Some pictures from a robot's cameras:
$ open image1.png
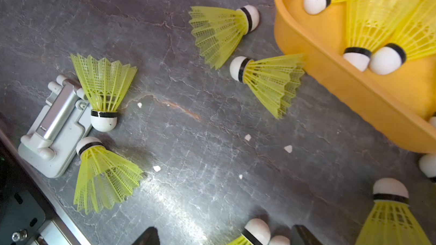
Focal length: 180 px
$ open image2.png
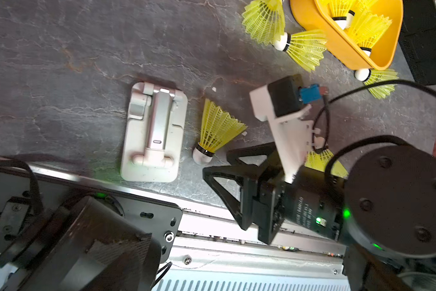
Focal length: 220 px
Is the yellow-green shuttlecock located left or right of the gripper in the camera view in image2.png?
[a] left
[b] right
b
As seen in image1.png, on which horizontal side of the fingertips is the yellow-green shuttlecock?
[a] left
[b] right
a
